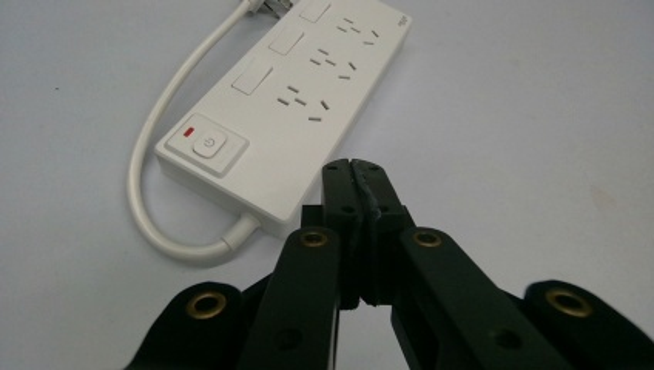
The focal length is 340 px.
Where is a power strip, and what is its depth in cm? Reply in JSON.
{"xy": [250, 144], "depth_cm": 19.2}
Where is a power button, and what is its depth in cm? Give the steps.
Location: (210, 142)
Opposite edges: (198, 155), (220, 133)
Apparent size = √((220 − 198)² + (155 − 133)²) = 31 px
Real size ≈ 1.7 cm
Distance = focal length × real size / apparent size = 340 × 1.7 / 31 = 18.6 cm
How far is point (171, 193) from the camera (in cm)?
19.5
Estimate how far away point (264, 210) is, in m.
0.175
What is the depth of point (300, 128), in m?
0.204
